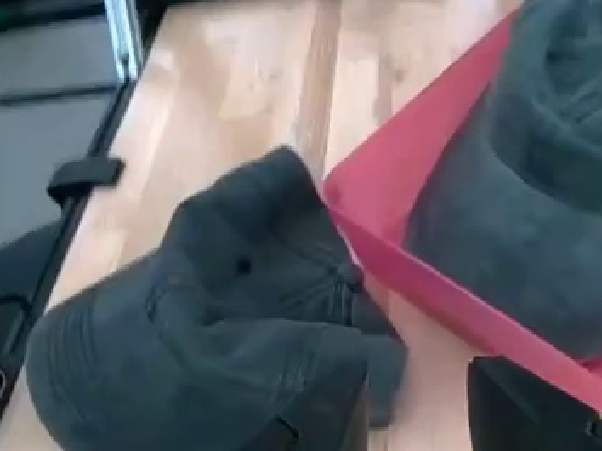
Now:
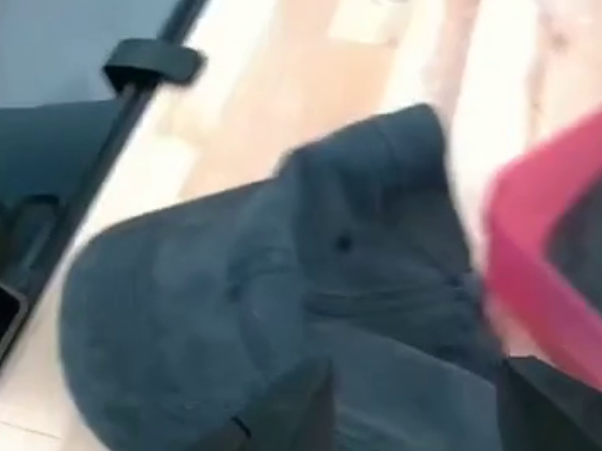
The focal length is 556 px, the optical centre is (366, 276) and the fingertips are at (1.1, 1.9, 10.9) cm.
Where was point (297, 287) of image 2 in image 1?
[195, 298]
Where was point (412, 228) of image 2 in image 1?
[299, 243]
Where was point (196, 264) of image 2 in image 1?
[122, 303]
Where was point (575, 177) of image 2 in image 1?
[408, 169]
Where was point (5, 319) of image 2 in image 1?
out of view
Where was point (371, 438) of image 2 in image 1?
[278, 396]
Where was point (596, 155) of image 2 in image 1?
[420, 149]
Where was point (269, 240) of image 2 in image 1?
[169, 269]
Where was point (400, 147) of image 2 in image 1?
[266, 180]
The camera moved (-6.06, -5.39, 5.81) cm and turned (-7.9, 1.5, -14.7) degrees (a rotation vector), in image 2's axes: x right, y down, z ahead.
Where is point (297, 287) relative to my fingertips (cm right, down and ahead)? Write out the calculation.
Match in image 1: (195, 298)
Lens distortion: small
Corrected for the turn = (195, 298) rotated by (7.9, -1.5, 14.7) degrees = (187, 175)
Shift in y = 175 - 287 = -112 px
Pixels from centre = 175 - 276 = -101 px
Depth = (focal length * move down - pixels from centre * move ahead) / shift = (556 * (-5.39) - (-101) * 5.81) / (-112) = (-2996.84 - (-586.81)) / (-112) = -2410.03 / (-112) = 21.5 cm
Right of the camera = (x - centre x) * depth / focal length = (297 - 366) * 21.5 / 556 = -2.7 cm
Down from the camera = (y - centre y) * depth / focal length = (287 - 276) * 21.5 / 556 = 0.4 cm
Offset = (right, down, depth) - fingertips = (-2.7, 0.4, 21.5) - (1.1, 1.9, 10.9) = (-3.8, -1.5, 10.6) cm
Is that point where the fingertips would close? no
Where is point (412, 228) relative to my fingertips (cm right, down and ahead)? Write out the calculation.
Match in image 1: (299, 243)
Lens distortion: small
Corrected for the turn = (299, 243) rotated by (7.9, -1.5, 14.7) degrees = (304, 147)
Shift in x = 304 - 412 = -108 px
Pixels from centre = 304 - 366 = -62 px
Depth = (focal length * move right - pixels from centre * move ahead) / shift = (556 * (-6.06) - (-62) * 5.81) / (-108) = (-3369.36 - (-360.22)) / (-108) = -3009.14 / (-108) = 27.9 cm
Right of the camera = (x - centre x) * depth / focal length = (412 - 366) * 27.9 / 556 = 2.3 cm
Down from the camera = (y - centre y) * depth / focal length = (228 - 276) * 27.9 / 556 = -2.4 cm
Offset = (right, down, depth) - fingertips = (2.3, -2.4, 27.9) - (1.1, 1.9, 10.9) = (1.2, -4.3, 17.0) cm
Is that point where the fingertips would close? no
